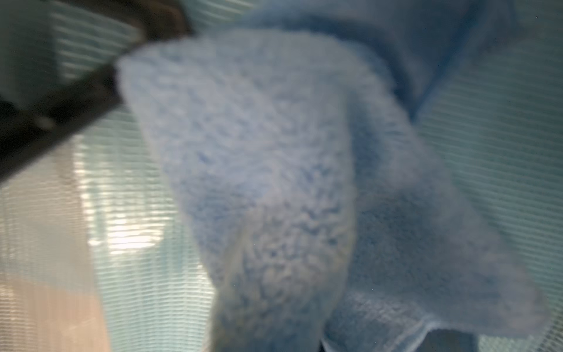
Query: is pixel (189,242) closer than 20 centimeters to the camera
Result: Yes
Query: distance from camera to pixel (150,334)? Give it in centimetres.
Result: 11.8 centimeters
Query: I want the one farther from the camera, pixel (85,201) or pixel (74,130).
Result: Pixel (85,201)
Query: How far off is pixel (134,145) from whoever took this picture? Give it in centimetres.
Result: 8.3 centimeters
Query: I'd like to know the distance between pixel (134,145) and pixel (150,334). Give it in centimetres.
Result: 10.8 centimeters
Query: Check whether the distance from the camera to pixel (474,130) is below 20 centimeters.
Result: Yes
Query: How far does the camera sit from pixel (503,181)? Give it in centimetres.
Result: 8.7 centimeters
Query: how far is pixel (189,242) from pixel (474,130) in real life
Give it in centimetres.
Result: 13.7 centimeters
